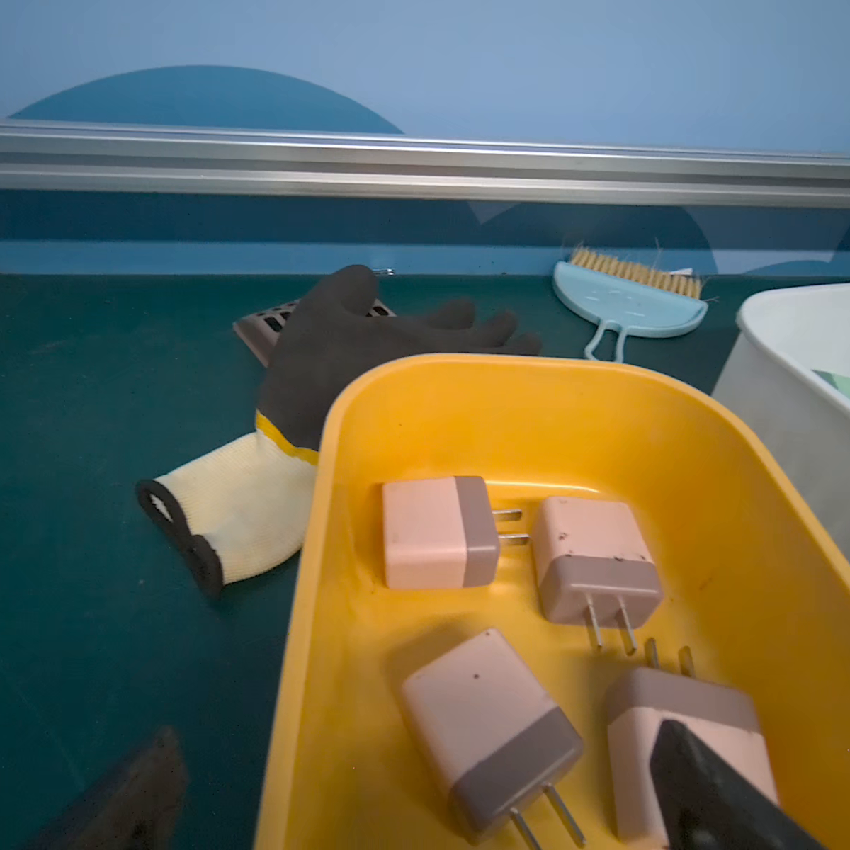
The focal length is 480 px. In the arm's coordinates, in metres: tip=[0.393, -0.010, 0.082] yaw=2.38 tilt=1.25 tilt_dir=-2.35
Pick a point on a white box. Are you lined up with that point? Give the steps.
White box: pixel (848, 514)
Going straight down, the gripper lands at: (404, 803)
Error right in the image ≈ 0.184 m
Error up in the image ≈ 0.091 m
Image right, in the arm's axes = (cos(yaw), sin(yaw)) = (cos(2.38), sin(2.38)) = (-0.724, 0.690)
Image up, in the arm's axes = (-sin(yaw), cos(yaw)) = (-0.690, -0.724)
Move = error right × image right + error up × image up = 0.184 × (-0.724, 0.690) + 0.091 × (-0.690, -0.724) = (-0.196, 0.061) m
Target = tip + move = (0.393, -0.010) + (-0.196, 0.061) = (0.197, 0.051) m
Distance to move = √((-0.196)² + 0.061²) = 0.205 m
Lined up (within 0.02 m)? 0.205 ≥ 0.02, so no
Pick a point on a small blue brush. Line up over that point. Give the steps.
Small blue brush: pixel (627, 301)
Going straight down, the gripper lands at: (404, 803)
Error right in the image ≈ 0.166 m
Error up in the image ≈ 0.301 m
Image right, in the arm's axes = (cos(yaw), sin(yaw)) = (cos(2.38), sin(2.38)) = (-0.724, 0.690)
Image up, in the arm's axes = (-sin(yaw), cos(yaw)) = (-0.690, -0.724)
Move = error right × image right + error up × image up = 0.166 × (-0.724, 0.690) + 0.301 × (-0.690, -0.724) = (-0.328, -0.103) m
Target = tip + move = (0.393, -0.010) + (-0.328, -0.103) = (0.065, -0.113) m
Distance to move = √((-0.328)² + (-0.103)²) = 0.344 m
Lined up already (within 0.02 m)? 0.344 ≥ 0.02, so no
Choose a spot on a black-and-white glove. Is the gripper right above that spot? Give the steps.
Black-and-white glove: pixel (332, 353)
Going straight down, the gripper lands at: (404, 803)
Error right in the image ≈ -0.042 m
Error up in the image ≈ 0.181 m
Image right, in the arm's axes = (cos(yaw), sin(yaw)) = (cos(2.38), sin(2.38)) = (-0.724, 0.690)
Image up, in the arm's axes = (-sin(yaw), cos(yaw)) = (-0.690, -0.724)
Move = error right × image right + error up × image up = -0.042 × (-0.724, 0.690) + 0.181 × (-0.690, -0.724) = (-0.094, -0.160) m
Target = tip + move = (0.393, -0.010) + (-0.094, -0.160) = (0.299, -0.170) m
Distance to move = √((-0.094)² + (-0.160)²) = 0.186 m
Lined up (within 0.02 m)? 0.186 ≥ 0.02, so no
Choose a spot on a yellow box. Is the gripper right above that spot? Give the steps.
Yellow box: pixel (479, 365)
Going straight down, the gripper lands at: (404, 803)
Error right in the image ≈ 0.028 m
Error up in the image ≈ 0.134 m
Image right, in the arm's axes = (cos(yaw), sin(yaw)) = (cos(2.38), sin(2.38)) = (-0.724, 0.690)
Image up, in the arm's axes = (-sin(yaw), cos(yaw)) = (-0.690, -0.724)
Move = error right × image right + error up × image up = 0.028 × (-0.724, 0.690) + 0.134 × (-0.690, -0.724) = (-0.113, -0.078) m
Target = tip + move = (0.393, -0.010) + (-0.113, -0.078) = (0.280, -0.088) m
Distance to move = √((-0.113)² + (-0.078)²) = 0.137 m
Lined up (within 0.02 m)? 0.137 ≥ 0.02, so no
